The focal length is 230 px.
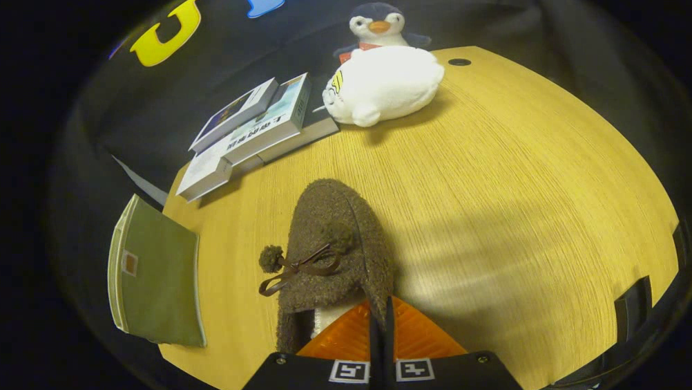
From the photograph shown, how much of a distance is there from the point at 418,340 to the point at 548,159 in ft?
0.907

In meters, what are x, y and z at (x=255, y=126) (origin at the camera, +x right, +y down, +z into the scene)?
(-0.174, -0.148, 0.386)

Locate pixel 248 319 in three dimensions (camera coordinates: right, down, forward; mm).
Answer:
(-145, 191, 250)

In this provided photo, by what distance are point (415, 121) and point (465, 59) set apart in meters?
0.307

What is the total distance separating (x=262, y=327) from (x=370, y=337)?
22.3cm

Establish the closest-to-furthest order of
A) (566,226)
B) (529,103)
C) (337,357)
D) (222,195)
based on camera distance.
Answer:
1. (337,357)
2. (566,226)
3. (529,103)
4. (222,195)

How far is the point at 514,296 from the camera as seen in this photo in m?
0.141

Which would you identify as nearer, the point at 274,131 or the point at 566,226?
the point at 566,226

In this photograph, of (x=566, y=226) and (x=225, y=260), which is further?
(x=225, y=260)

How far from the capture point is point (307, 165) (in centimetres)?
35.5

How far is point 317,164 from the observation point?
34.6 centimetres

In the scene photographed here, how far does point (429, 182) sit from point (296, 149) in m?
0.245

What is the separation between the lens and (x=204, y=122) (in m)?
0.681

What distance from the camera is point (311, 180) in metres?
0.331

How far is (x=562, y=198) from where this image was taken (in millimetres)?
164

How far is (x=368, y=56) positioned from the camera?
284 millimetres

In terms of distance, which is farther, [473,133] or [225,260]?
[225,260]

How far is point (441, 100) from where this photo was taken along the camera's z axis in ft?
1.055

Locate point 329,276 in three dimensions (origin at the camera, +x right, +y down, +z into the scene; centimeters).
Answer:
(-1.2, 6.1, 14.2)

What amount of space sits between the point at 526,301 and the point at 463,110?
11.99 inches

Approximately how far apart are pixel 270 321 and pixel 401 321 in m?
0.210

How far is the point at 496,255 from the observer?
17.1 cm

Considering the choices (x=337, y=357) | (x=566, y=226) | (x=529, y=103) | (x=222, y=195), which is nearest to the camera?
(x=337, y=357)
